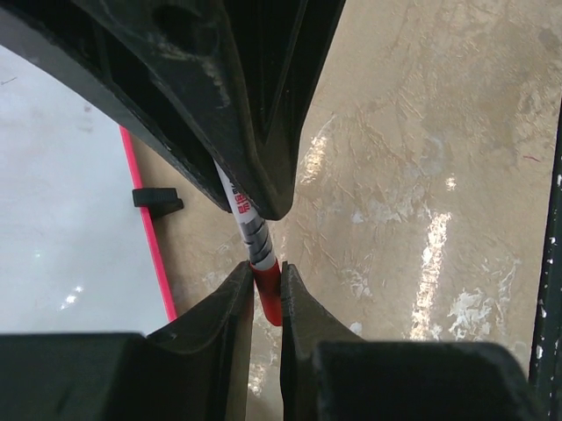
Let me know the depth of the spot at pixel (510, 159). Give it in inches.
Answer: 9.5 in
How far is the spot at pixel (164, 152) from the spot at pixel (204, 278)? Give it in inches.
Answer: 7.0 in
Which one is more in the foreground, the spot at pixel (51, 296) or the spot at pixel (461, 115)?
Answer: the spot at pixel (51, 296)
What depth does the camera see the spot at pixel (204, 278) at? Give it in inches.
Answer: 10.0 in
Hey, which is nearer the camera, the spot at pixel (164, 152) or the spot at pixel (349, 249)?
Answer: the spot at pixel (164, 152)
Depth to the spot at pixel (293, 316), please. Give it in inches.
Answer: 3.3 in
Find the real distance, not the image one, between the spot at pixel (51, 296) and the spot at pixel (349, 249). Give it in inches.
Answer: 7.5 in
